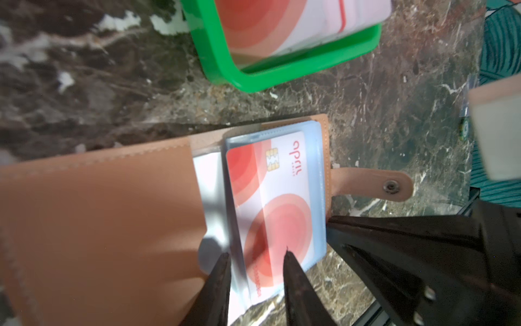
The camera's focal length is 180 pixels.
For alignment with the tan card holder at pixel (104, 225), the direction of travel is left.
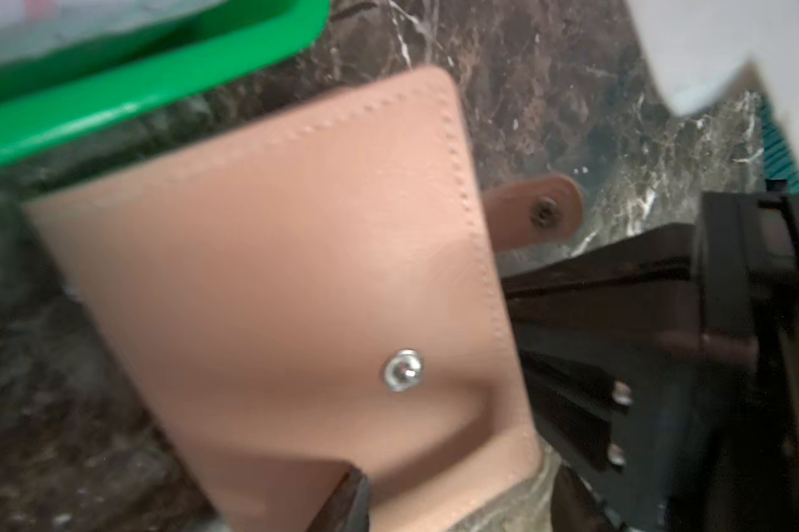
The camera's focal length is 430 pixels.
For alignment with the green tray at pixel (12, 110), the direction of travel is left.
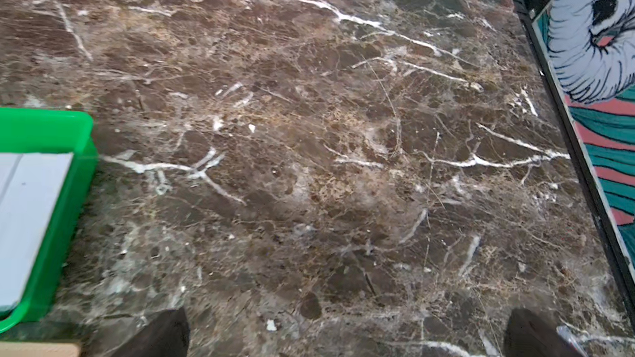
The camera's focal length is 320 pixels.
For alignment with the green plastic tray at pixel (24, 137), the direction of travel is left.
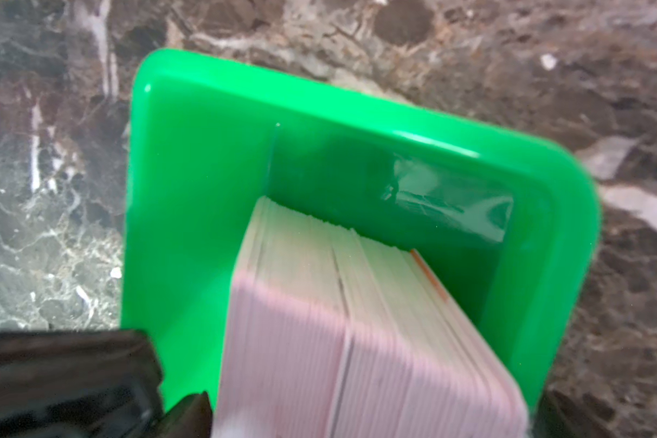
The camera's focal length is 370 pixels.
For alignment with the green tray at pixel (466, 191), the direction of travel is right.
